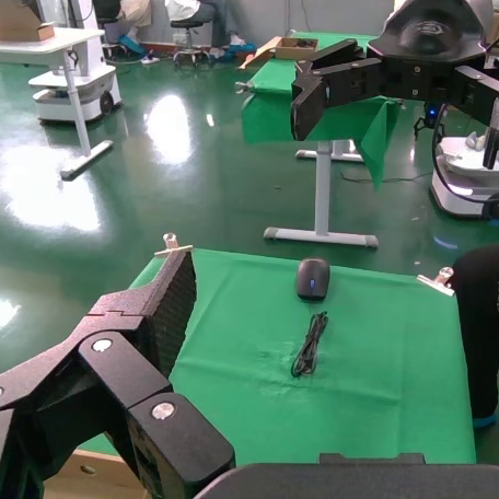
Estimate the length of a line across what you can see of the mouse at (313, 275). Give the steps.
Physical size ≈ 8.0 cm
Edges: (313, 258), (313, 300)
Apparent size = 300 − 258 = 42 px
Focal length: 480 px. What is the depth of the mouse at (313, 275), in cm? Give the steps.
Depth = focal length × physical size ÷ apparent size = 480 × 8.0 ÷ 42 = 91.4 cm
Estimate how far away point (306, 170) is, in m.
3.106
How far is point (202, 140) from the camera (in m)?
3.439
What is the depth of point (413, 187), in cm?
289.5
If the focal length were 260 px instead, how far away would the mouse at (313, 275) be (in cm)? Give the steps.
Depth = focal length × physical size ÷ apparent size = 260 × 8.0 ÷ 42 = 49.5 cm
